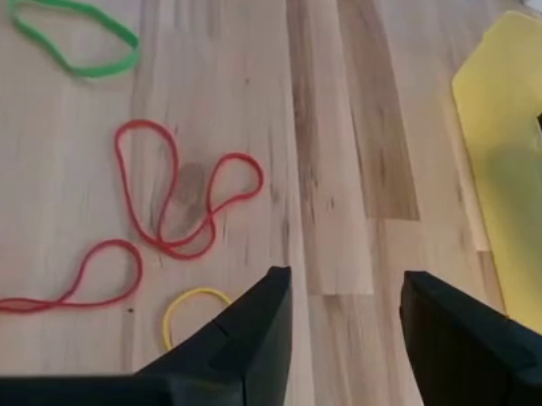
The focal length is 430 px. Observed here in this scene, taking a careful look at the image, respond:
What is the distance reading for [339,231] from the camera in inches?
10.16

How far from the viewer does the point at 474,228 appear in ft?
0.971

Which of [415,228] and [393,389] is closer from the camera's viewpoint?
[393,389]

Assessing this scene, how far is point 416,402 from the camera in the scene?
0.755 ft

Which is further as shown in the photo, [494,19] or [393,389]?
[494,19]

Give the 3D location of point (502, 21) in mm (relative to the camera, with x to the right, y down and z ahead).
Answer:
(167, -131, 295)

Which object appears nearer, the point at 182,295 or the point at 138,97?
the point at 182,295

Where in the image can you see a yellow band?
(198, 316)

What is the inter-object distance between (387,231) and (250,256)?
9.3cm

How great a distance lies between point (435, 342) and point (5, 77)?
9.51 inches

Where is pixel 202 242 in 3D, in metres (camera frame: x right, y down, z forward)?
(-0.035, 0.020, 0.229)

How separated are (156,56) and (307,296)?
6.58 inches

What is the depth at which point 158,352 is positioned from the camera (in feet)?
0.662

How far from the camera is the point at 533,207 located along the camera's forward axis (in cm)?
26.2

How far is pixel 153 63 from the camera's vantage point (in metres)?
0.263

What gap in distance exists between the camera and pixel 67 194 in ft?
0.713

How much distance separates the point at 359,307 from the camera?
243 millimetres

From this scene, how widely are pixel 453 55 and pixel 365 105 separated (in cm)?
12.4
